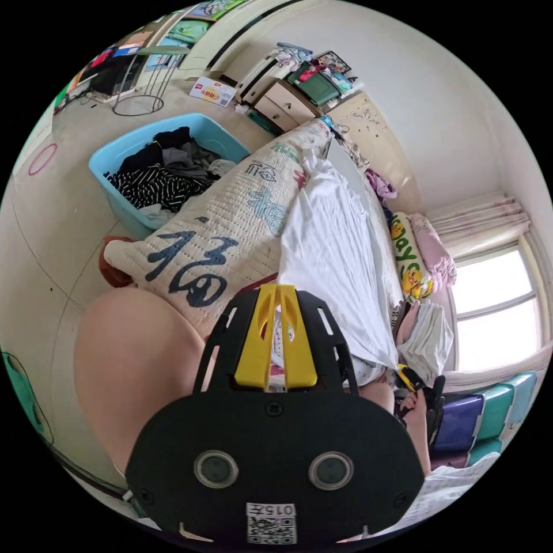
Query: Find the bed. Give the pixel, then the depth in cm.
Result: <230, 242>, 18.4 centimetres
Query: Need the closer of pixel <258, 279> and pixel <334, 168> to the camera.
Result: pixel <258, 279>
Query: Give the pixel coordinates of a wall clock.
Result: no wall clock in this image
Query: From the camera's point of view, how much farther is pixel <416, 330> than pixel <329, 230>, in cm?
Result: 23.4 centimetres
